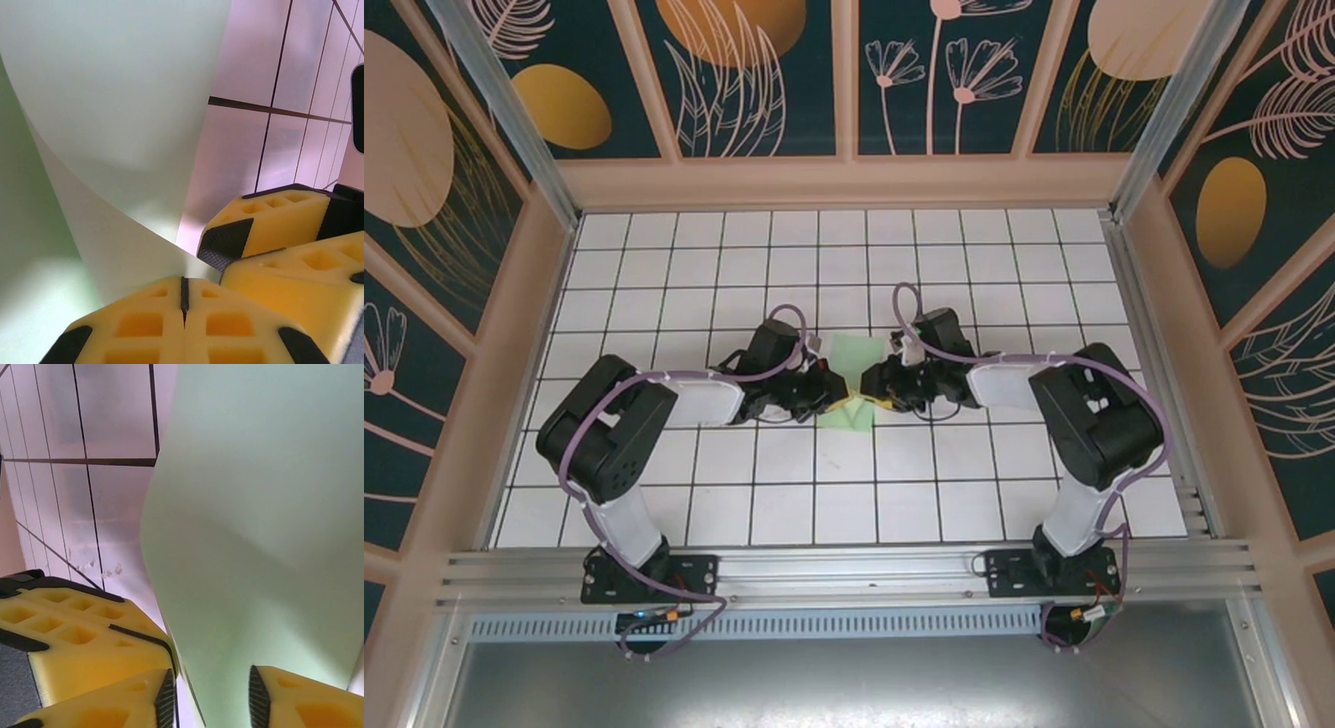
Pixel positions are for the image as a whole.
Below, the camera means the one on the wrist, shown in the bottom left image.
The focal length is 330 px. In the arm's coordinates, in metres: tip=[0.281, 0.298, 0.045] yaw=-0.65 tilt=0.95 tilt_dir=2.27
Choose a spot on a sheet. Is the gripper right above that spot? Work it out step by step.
Sheet: at (298, 508)
Going straight down, the gripper lands at: (292, 645)
Gap right in the image ≈ 0.000 m
Gap up in the image ≈ 0.046 m
Image right, in the arm's axes = (cos(yaw), sin(yaw)) = (cos(-0.65), sin(-0.65)) = (0.796, -0.605)
Image up, in the arm's axes = (-sin(yaw), cos(yaw)) = (0.605, 0.796)
Move = gap right · image right + gap up · image up = 0.000 · (0.796, -0.605) + 0.046 · (0.605, 0.796) = (0.028, 0.037) m
Goal = tip + move = (0.281, 0.298) + (0.028, 0.037) = (0.309, 0.335) m
Length of the move = √(0.028² + 0.037²) = 0.046 m
Lined up (within 0.02 m)? 0.046 ≥ 0.02, so no
